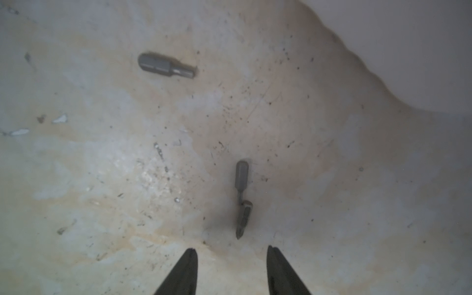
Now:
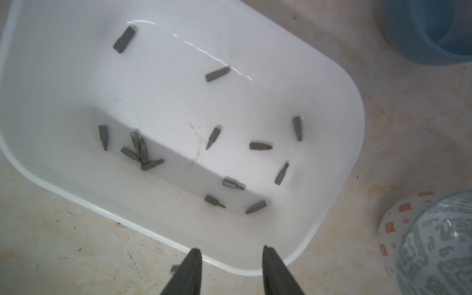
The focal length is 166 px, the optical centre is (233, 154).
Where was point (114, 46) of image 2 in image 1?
out of view
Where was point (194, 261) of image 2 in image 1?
on the gripper
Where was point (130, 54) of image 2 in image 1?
out of view
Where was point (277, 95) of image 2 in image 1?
out of view
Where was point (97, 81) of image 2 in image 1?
out of view
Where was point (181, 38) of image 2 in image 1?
out of view
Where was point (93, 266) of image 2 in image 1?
[66, 169]
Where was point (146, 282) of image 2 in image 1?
[181, 215]
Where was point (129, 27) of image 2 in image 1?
out of view
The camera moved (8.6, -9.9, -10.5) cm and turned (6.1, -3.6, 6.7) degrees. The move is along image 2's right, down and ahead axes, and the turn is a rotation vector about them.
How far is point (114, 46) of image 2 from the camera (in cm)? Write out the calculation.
Match in image 1: out of view, so can't triangulate
Depth by eye ≈ 16.0 cm
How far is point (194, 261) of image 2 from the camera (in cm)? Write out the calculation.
Match in image 1: it moves with the camera, so can't triangulate
Depth by eye ≈ 8.1 cm
